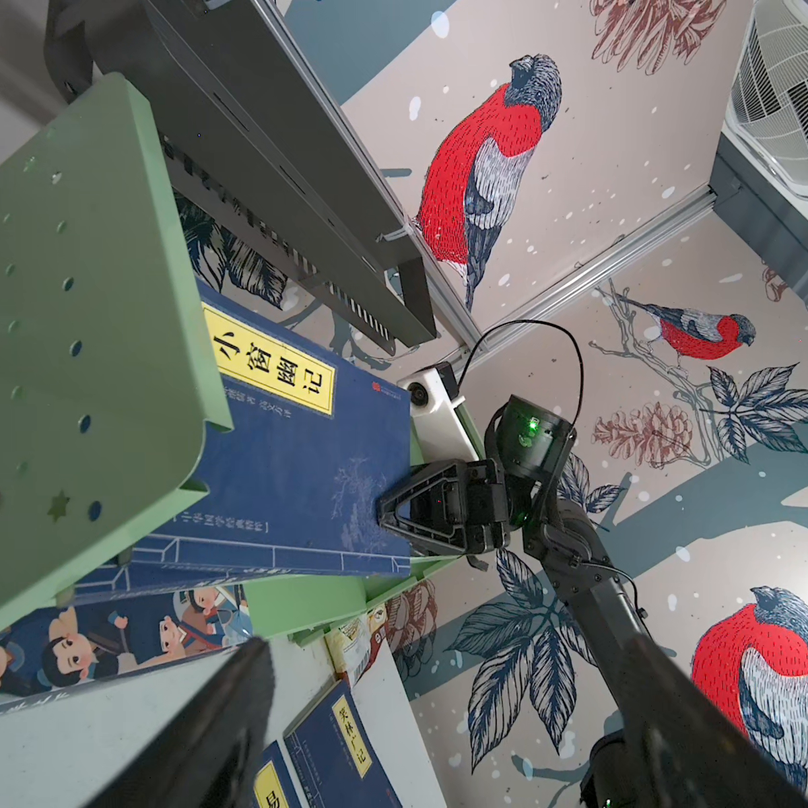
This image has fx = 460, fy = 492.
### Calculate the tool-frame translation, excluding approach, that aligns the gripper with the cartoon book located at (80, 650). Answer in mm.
left: 209 millimetres, then down: 156 millimetres

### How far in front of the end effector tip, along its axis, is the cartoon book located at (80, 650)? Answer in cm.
11.5 centimetres

